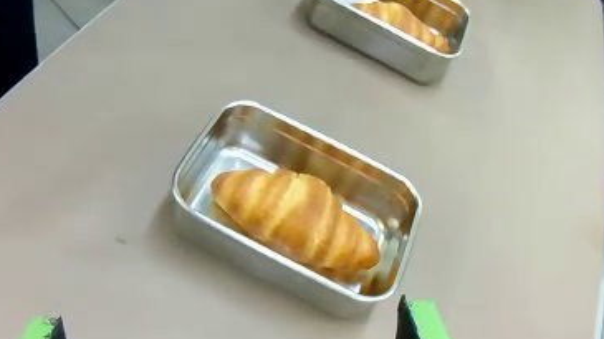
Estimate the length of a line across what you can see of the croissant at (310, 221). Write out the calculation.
Actual size ≈ 14.4 cm
Opposite edges: (218, 175), (377, 255)
Apparent size = √((377 - 218)² + (255 - 175)²) = 178 px
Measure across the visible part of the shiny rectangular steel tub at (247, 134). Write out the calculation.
Actual size ≈ 12.6 cm
Opposite edges: (262, 278), (331, 141)
Apparent size = √((331 - 262)² + (278 - 141)²) = 153 px
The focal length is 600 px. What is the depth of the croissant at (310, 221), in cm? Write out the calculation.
Depth = focal length × actual size / apparent size = 600 × 14.4 / 178 = 48.5 cm
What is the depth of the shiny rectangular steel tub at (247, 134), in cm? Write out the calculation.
Depth = focal length × actual size / apparent size = 600 × 12.6 / 153 = 49.4 cm
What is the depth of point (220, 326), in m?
0.429
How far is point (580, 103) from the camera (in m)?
0.704
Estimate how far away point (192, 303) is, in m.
0.437
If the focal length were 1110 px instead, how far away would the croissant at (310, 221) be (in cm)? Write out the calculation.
Depth = focal length × actual size / apparent size = 1110 × 14.4 / 178 = 89.8 cm
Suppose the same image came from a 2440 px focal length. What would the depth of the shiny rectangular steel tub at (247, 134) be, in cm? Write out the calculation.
Depth = focal length × actual size / apparent size = 2440 × 12.6 / 153 = 200.9 cm
